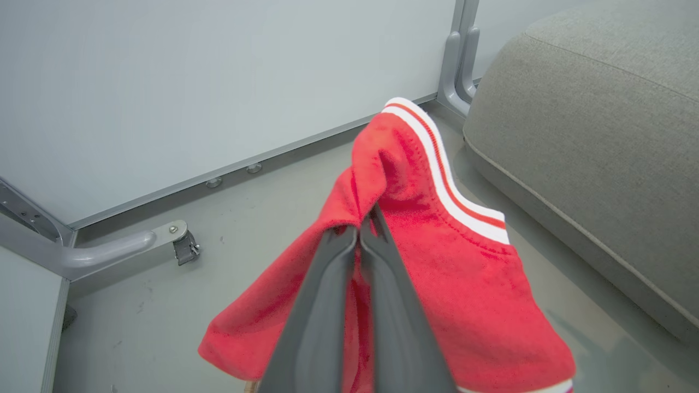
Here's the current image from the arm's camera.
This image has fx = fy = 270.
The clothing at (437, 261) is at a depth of 10.9 cm.
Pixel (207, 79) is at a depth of 46.5 cm.
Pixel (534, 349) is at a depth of 10.2 cm.
